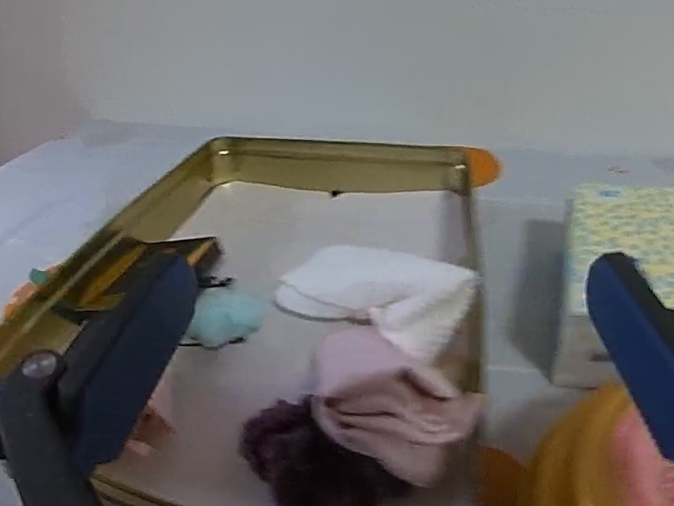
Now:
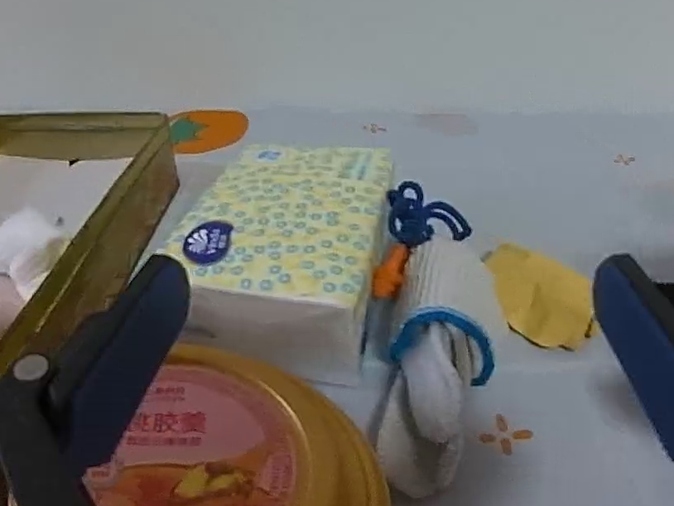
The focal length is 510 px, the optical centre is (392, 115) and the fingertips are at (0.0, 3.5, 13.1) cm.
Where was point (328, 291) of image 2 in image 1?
out of view
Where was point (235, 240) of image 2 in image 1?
[647, 270]
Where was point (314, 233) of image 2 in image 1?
out of view
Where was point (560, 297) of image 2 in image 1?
out of view
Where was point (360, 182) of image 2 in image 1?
out of view
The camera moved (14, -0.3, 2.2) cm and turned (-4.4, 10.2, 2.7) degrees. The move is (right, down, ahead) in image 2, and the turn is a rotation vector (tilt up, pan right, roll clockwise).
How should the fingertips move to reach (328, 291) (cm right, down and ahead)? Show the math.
Match in image 1: out of view, so can't triangulate
Depth by eye ≈ 17.0 cm
Right of the camera ≈ -2.3 cm
Down from the camera ≈ 6.1 cm
From the fingertips = (right, down, depth) − fingertips = (-2.3, 6.1, 17.0) − (0.0, 3.5, 13.1) = (-2.3, 2.6, 3.9) cm
Between the fingers? no
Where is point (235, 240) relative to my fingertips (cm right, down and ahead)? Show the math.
Match in image 1: (647, 270)
Lens distortion: too large to triangulate
Depth by eye ≈ 19.3 cm
Right of the camera ≈ -6.3 cm
Down from the camera ≈ 5.0 cm
From the fingertips = (right, down, depth) − fingertips = (-6.3, 5.0, 19.3) − (0.0, 3.5, 13.1) = (-6.3, 1.5, 6.2) cm
Between the fingers? no
